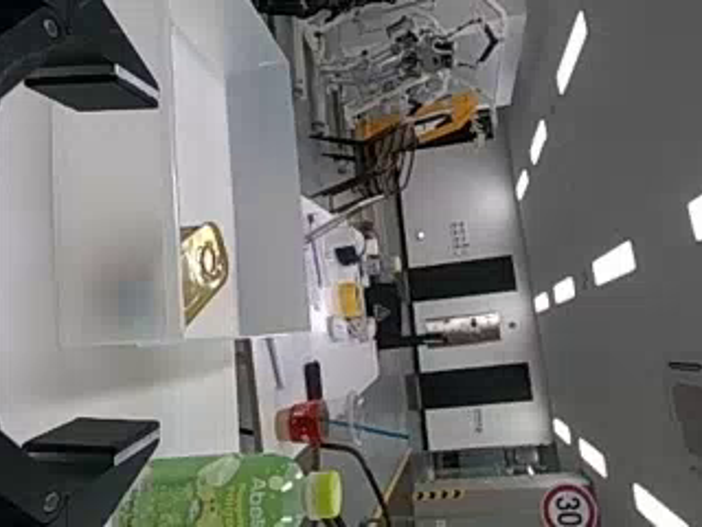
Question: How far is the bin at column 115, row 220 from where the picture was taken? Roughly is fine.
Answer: 0.3 m.

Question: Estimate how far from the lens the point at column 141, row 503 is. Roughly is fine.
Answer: 0.3 m.

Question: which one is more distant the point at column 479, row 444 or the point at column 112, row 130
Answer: The point at column 479, row 444.

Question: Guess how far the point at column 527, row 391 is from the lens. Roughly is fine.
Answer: 7.3 m.

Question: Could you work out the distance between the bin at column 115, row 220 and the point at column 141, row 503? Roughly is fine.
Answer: 0.2 m.

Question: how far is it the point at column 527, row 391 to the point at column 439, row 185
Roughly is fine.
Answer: 3.5 m.

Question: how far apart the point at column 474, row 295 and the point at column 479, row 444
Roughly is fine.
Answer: 2.3 m.

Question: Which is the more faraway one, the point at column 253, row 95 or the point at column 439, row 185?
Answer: The point at column 439, row 185.

